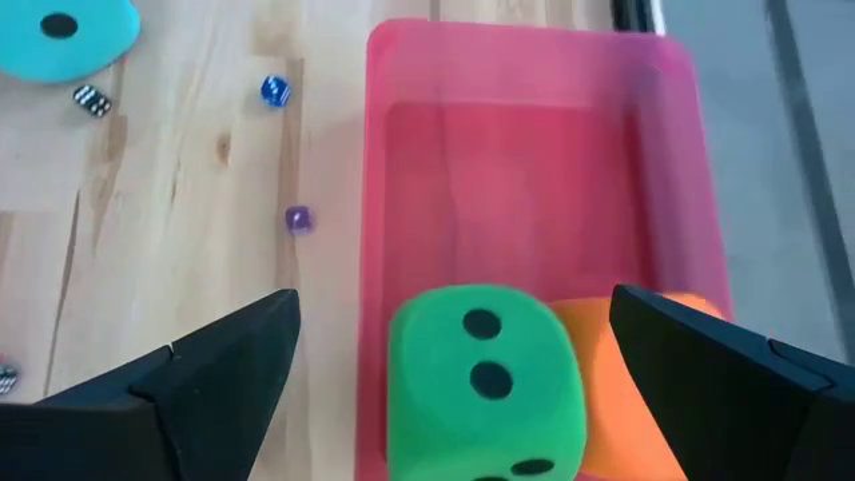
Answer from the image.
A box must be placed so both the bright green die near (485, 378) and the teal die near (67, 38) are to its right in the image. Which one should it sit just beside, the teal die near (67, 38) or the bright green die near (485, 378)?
The teal die.
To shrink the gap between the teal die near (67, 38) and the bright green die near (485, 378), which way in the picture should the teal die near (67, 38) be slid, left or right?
Right.
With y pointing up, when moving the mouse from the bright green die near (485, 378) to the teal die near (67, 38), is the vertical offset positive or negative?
Positive.
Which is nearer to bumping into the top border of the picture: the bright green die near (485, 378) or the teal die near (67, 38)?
The teal die.
